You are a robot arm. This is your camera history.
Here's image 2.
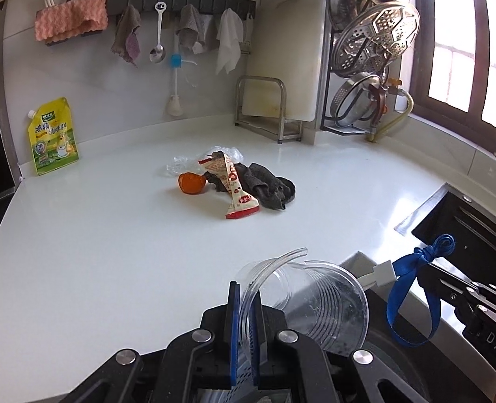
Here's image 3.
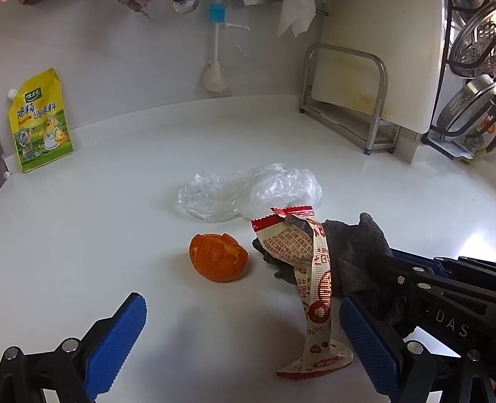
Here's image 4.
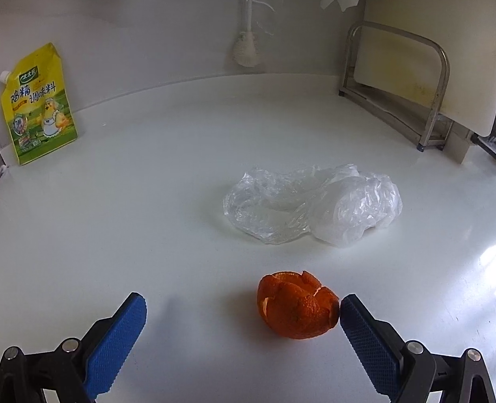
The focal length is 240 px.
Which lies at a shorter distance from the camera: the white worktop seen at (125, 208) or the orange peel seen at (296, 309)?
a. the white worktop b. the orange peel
b
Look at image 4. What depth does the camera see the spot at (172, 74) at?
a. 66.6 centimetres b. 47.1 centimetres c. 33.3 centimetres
c
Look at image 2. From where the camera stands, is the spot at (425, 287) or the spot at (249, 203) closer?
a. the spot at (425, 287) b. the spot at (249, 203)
a
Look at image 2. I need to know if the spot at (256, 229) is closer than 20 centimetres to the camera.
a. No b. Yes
a
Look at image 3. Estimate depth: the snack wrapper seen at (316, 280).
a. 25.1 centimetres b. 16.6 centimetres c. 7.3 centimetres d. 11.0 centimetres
d
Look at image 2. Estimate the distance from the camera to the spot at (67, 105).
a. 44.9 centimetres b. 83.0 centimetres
a
